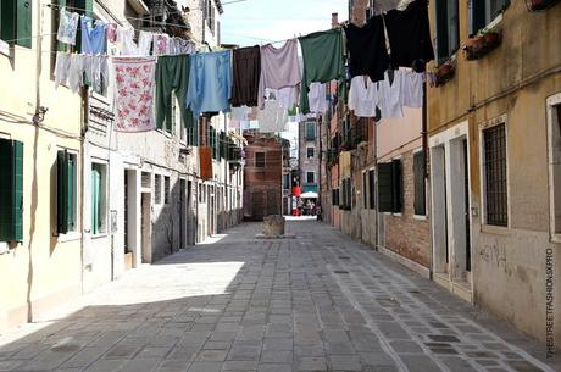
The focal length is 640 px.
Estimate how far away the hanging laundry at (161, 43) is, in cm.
1045.3
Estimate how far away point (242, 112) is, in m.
11.453
